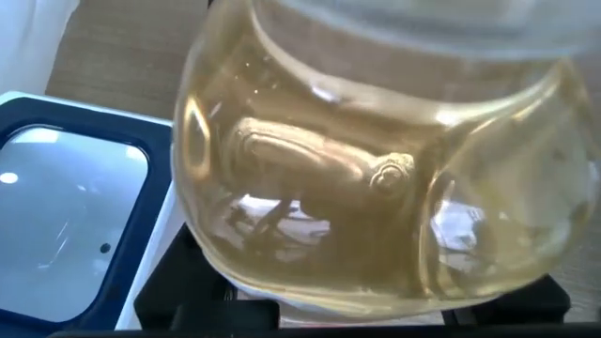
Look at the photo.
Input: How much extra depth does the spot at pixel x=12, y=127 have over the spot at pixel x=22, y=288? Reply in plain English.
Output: Relative to the spot at pixel x=22, y=288, the spot at pixel x=12, y=127 is further back by 2.2 centimeters.
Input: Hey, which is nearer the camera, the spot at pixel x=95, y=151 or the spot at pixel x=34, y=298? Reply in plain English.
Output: Comparing the spot at pixel x=95, y=151 with the spot at pixel x=34, y=298, the nearer to the camera is the spot at pixel x=34, y=298.
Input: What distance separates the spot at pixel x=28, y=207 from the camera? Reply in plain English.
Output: The estimated depth of the spot at pixel x=28, y=207 from the camera is 11.2 centimeters.
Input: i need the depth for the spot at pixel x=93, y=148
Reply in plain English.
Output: The distance from the camera to the spot at pixel x=93, y=148 is 12.1 centimeters.
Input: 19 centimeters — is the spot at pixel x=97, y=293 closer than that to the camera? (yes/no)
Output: Yes
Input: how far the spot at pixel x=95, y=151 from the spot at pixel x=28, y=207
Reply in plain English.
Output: A straight line from the spot at pixel x=95, y=151 to the spot at pixel x=28, y=207 would be 3.0 centimeters long.
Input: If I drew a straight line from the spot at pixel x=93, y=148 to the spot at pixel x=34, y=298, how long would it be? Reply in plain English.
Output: In the real scene, the spot at pixel x=93, y=148 and the spot at pixel x=34, y=298 are separated by 5.6 centimeters, point to point.
